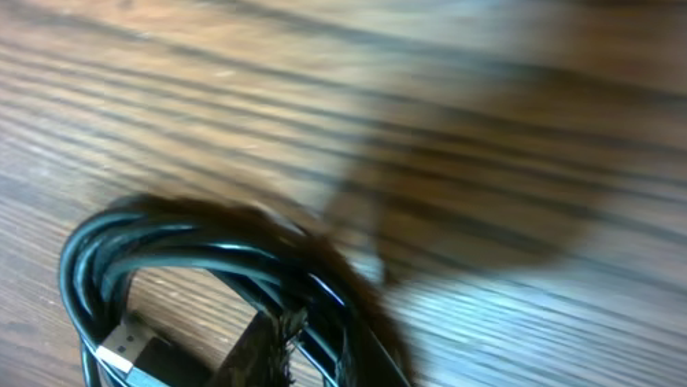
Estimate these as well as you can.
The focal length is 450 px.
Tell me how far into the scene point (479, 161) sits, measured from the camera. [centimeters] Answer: ~8.0 centimeters
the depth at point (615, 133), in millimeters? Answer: ~69 millimeters
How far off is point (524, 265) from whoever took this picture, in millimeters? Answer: ~87 millimeters
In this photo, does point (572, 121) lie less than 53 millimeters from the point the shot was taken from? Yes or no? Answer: No
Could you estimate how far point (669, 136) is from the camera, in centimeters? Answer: ~6.7 centimeters
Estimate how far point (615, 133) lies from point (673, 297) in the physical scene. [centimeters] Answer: ~3.2 centimeters
